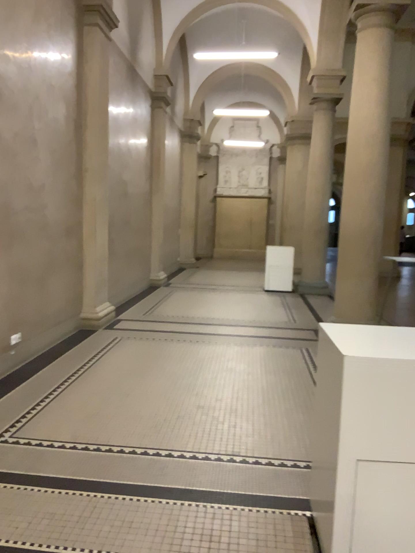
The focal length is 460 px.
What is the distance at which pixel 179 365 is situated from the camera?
475 centimetres

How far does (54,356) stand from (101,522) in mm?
2817

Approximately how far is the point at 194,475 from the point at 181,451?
0.96ft

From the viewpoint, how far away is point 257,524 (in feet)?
7.50

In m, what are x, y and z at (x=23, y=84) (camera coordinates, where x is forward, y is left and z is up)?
(4.38, 1.75, 1.81)

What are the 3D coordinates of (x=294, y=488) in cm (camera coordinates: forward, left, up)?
(259, -48, -119)

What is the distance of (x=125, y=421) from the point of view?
340cm

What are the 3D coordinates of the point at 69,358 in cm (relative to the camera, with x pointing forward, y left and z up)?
(479, 144, -87)

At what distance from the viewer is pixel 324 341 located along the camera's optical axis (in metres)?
2.13

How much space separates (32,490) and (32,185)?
3076 millimetres

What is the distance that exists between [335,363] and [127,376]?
281cm

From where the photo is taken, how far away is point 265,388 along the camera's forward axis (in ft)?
13.6

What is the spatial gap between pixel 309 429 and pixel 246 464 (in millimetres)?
500

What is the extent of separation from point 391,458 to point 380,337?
0.50m

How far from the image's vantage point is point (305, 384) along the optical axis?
4.27m

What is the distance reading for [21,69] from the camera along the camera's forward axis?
4.35 metres

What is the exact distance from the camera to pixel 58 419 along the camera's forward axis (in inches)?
134

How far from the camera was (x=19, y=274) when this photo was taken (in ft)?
14.9
